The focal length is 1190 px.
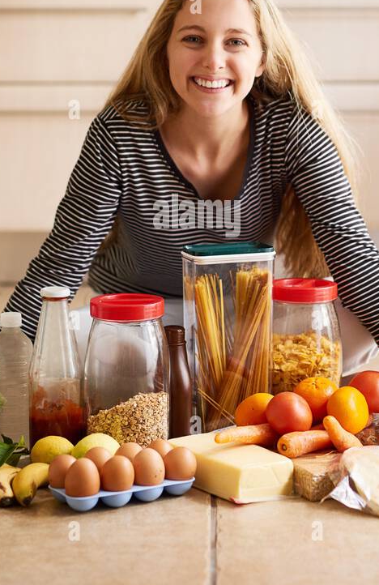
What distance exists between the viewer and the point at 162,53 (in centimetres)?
207

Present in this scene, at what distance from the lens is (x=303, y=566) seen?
4.81ft

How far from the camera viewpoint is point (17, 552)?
4.94ft

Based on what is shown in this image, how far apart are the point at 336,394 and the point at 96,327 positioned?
37 centimetres

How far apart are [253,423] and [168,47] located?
650mm

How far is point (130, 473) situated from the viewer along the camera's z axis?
1637mm

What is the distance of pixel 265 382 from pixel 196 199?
360 millimetres

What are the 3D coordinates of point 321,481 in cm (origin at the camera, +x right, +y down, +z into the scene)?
(18, 27, 168)

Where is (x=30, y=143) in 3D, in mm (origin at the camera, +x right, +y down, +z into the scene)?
(-431, -405, 3222)

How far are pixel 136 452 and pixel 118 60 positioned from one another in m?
1.73

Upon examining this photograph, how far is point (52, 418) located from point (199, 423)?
0.24 metres

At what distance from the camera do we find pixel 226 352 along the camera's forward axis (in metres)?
1.87

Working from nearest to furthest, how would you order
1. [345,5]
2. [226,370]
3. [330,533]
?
[330,533]
[226,370]
[345,5]

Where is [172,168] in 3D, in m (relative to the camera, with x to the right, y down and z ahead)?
(-0.03, -0.21, 2.02)

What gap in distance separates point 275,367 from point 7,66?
1.62 m

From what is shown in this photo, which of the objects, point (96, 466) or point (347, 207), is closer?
point (96, 466)

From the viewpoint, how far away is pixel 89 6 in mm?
3162

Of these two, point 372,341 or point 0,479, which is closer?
point 0,479

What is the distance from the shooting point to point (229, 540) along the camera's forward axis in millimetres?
1547

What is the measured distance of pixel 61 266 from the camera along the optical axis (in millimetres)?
2024

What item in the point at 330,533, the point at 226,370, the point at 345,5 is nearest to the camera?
the point at 330,533

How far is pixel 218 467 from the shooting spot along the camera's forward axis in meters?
1.69
